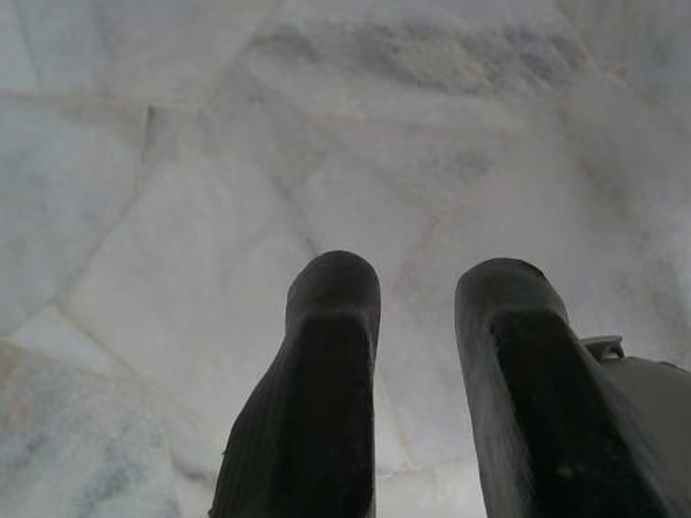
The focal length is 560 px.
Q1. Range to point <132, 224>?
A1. Approx. 702 millimeters.

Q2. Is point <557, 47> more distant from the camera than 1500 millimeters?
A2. No.

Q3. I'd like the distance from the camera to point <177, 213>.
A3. Approx. 690 millimeters.

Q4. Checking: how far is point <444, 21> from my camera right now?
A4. Approx. 630 millimeters.

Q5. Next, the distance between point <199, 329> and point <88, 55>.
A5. Approx. 362 millimeters.

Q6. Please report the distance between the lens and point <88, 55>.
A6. Approx. 708 millimeters.

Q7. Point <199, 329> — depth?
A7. Approx. 691 millimeters.

